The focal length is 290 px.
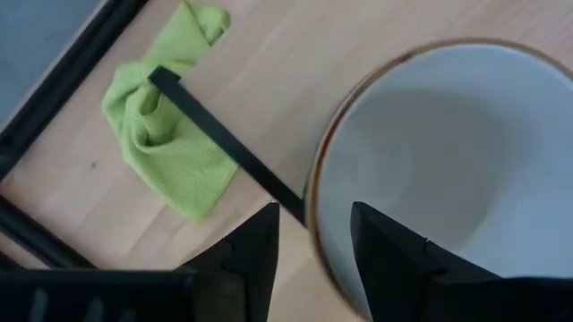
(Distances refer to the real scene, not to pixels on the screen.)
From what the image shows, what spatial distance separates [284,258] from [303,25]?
27.2 centimetres

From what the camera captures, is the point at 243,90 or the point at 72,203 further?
the point at 72,203

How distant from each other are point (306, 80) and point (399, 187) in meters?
0.09

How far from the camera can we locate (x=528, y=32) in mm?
199

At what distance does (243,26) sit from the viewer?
19.0cm

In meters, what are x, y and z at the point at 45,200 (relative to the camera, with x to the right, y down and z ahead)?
(-0.290, 0.044, 0.341)

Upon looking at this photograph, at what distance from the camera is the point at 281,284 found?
36.5cm

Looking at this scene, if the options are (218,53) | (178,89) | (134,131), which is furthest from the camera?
(134,131)

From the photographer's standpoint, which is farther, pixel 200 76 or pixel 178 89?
pixel 200 76

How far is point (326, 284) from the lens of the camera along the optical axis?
368 mm

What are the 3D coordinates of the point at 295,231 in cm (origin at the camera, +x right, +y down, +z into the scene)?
(0.8, 8.3, 35.9)

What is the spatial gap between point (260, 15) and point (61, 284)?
19.0 centimetres

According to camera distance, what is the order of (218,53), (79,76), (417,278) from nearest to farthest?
(417,278) < (218,53) < (79,76)

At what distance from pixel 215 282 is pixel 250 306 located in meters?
0.02

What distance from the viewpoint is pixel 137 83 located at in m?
0.29

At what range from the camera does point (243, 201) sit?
0.35m

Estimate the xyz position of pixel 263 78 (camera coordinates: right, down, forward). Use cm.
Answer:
(-1.7, -5.7, 19.3)

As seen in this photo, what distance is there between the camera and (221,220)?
0.35 m

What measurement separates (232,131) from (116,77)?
20.1cm

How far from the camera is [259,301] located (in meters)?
0.07

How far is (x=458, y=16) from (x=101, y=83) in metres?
0.36

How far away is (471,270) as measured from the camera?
57mm

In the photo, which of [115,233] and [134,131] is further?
[115,233]
